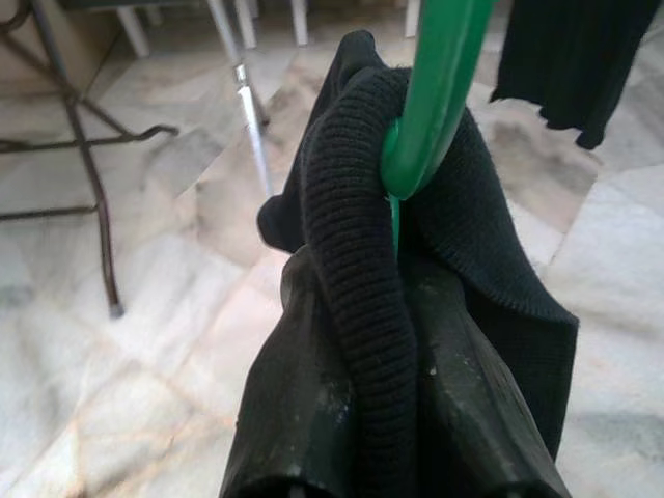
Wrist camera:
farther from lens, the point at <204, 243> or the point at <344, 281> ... The point at <204, 243>.
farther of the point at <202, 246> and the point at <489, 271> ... The point at <202, 246>.
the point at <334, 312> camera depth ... 6.1 cm.
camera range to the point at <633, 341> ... 79.8 cm.
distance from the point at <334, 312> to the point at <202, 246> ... 95.2 cm.
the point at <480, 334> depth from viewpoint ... 6.5 cm.
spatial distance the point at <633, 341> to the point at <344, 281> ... 96.2 cm.
